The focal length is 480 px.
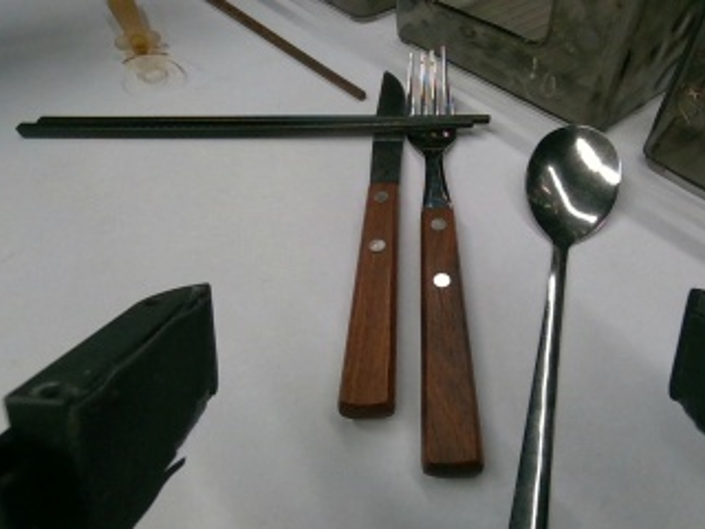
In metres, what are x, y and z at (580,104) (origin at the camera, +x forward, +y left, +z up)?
(0.208, -0.103, 0.072)

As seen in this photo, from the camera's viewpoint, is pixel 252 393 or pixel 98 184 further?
pixel 98 184

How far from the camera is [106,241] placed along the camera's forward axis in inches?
8.22

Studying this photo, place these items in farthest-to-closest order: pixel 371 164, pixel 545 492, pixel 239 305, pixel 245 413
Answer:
pixel 371 164
pixel 239 305
pixel 245 413
pixel 545 492

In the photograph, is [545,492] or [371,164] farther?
[371,164]

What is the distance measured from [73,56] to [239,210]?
0.717ft

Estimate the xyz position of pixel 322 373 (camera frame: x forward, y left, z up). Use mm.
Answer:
(154, 9, -35)

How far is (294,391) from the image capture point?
0.496ft

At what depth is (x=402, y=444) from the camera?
13.5cm

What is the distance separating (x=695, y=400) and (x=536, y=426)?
0.06m

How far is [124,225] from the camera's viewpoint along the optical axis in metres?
0.21

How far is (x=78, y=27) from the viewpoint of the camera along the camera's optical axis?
14.43 inches

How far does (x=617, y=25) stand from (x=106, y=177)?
23.5 cm

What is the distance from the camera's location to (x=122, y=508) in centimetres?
6.3

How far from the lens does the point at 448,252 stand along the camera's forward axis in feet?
0.55

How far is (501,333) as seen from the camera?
153 mm

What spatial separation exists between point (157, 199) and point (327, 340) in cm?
11.3

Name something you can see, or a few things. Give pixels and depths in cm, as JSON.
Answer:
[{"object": "knife", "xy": [371, 298], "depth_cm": 15.7}]
